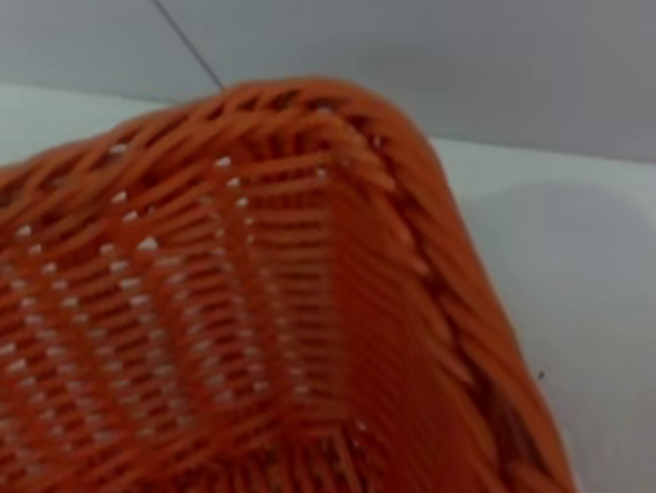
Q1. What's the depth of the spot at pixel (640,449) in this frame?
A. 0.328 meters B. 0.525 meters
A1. A. 0.328 meters

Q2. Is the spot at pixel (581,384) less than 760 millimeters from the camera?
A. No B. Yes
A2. B. Yes

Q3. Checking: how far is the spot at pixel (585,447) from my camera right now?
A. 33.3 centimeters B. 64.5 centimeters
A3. A. 33.3 centimeters

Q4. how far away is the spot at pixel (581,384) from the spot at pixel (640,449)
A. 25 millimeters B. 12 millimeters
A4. A. 25 millimeters

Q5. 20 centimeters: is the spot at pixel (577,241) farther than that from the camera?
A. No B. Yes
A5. B. Yes

